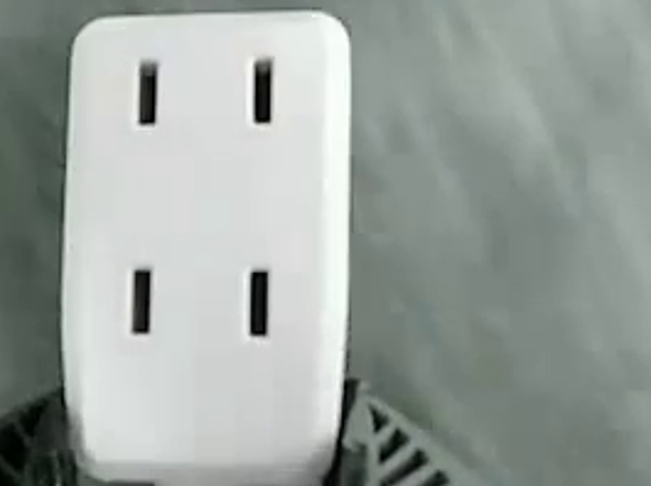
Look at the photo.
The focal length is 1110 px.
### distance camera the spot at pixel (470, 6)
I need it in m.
It's roughly 0.132 m from the lens.

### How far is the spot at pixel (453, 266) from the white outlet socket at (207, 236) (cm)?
About 3.2 cm, straight-line.

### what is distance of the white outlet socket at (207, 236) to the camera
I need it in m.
Roughly 0.118 m from the viewpoint.

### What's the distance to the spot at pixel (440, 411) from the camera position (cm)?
Around 13.6 cm.

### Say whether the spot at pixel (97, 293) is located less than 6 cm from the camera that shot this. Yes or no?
no

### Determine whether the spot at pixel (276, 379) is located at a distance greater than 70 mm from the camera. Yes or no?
yes

